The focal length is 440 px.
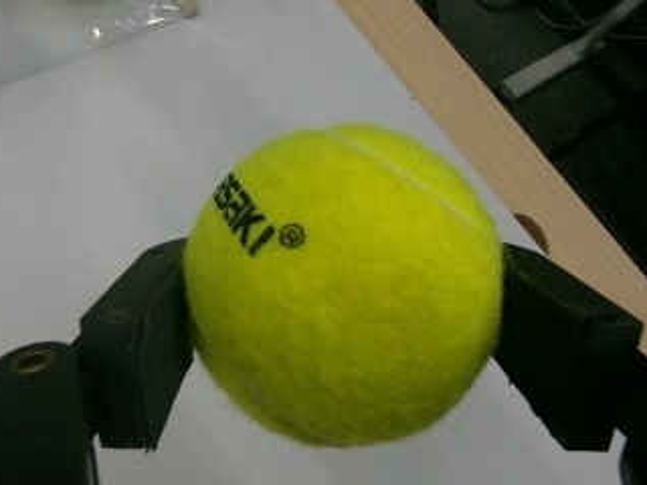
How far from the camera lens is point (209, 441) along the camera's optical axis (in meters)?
0.23

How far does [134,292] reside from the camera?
0.07 meters

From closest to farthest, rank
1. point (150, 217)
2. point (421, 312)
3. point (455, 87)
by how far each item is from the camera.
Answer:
point (421, 312), point (150, 217), point (455, 87)

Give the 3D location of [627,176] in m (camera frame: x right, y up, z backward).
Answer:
(0.909, 0.197, -1.357)

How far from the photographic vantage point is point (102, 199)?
0.26 metres

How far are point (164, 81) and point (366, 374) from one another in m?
0.29

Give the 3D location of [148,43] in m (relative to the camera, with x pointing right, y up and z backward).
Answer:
(-0.123, 0.140, -0.301)

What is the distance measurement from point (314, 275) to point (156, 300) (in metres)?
0.03

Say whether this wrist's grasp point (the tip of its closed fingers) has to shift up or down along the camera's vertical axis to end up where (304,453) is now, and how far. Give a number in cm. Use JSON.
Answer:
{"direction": "down", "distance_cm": 11.3}

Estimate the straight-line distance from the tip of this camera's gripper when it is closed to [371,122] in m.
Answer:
0.24

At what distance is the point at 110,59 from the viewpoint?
0.948ft

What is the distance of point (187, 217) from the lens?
270 mm

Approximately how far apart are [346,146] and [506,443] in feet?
0.91

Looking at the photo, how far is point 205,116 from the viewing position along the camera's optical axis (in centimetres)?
29.6

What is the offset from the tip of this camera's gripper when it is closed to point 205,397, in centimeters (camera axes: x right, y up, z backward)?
(-6.9, -8.0, -12.8)

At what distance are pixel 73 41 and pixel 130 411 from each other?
305 mm

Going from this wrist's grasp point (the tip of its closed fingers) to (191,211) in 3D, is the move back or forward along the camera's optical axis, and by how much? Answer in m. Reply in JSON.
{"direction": "forward", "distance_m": 0.160}

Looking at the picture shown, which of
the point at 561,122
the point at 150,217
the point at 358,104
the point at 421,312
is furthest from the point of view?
the point at 561,122

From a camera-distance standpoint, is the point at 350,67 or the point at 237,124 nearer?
the point at 237,124

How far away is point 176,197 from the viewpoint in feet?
0.89

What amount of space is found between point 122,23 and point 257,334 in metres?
0.31

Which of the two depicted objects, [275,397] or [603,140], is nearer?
[275,397]

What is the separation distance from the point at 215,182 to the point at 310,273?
22.8 cm

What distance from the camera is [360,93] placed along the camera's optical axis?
34.2 cm

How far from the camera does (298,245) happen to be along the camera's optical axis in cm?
7.1

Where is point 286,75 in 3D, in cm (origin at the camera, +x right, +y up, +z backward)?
(-2.8, 12.5, -32.7)
